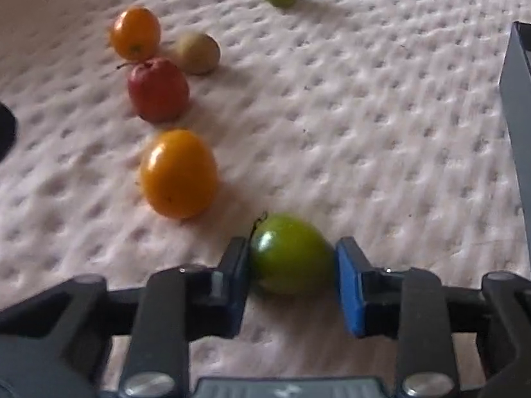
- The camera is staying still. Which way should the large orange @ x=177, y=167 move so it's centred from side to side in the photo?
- Right
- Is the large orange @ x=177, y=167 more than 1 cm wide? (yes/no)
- Yes
